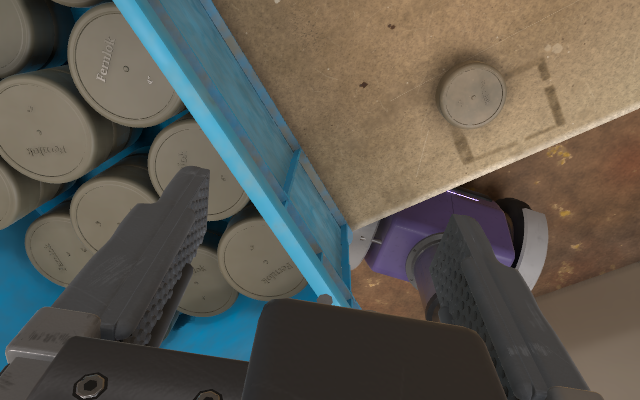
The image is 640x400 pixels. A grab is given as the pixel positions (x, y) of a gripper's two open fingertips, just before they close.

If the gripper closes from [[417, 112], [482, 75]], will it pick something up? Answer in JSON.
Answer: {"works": false, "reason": "finger_hits_object"}

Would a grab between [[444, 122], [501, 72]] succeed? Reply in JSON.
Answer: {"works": true}

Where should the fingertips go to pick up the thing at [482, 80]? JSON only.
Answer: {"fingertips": [[446, 124], [490, 61]]}

